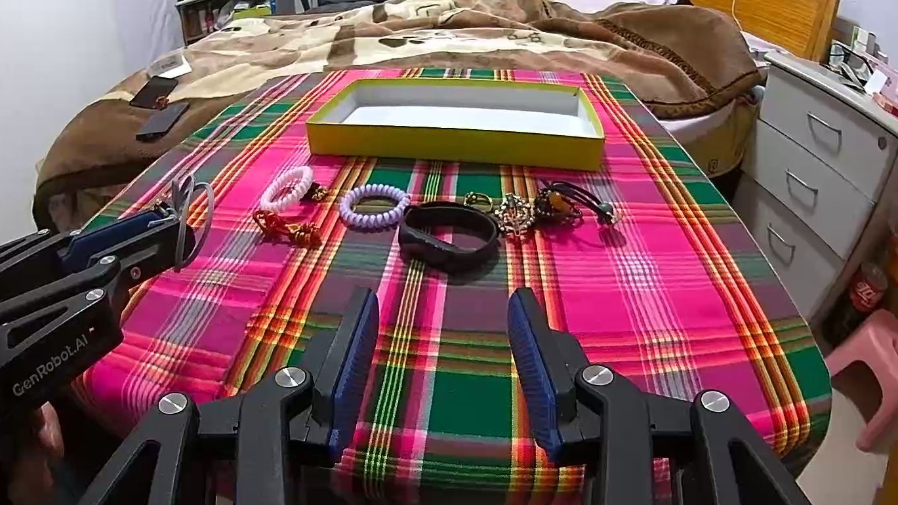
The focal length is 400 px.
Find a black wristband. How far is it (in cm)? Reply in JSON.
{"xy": [418, 242], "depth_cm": 25.2}
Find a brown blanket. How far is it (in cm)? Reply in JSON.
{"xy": [685, 61], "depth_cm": 82.9}
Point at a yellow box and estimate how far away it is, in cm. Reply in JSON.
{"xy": [469, 135], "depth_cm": 35.1}
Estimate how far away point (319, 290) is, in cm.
23.5
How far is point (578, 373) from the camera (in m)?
0.079
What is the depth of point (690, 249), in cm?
25.5
